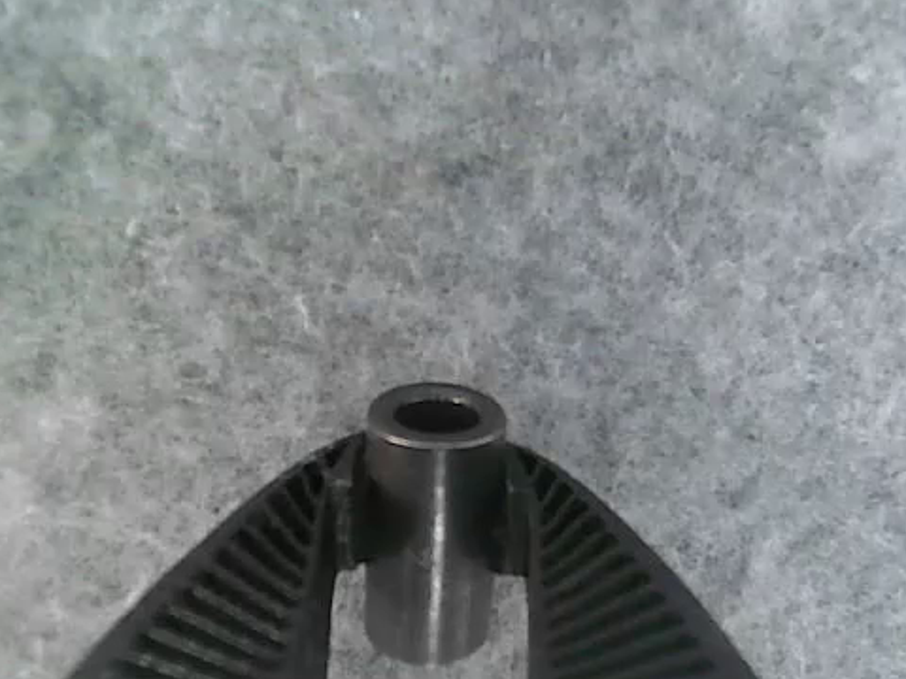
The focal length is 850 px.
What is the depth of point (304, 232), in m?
0.132
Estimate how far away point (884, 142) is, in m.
0.139
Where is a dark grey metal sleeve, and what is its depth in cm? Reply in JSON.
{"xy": [436, 436], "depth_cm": 10.9}
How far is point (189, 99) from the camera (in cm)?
12.9
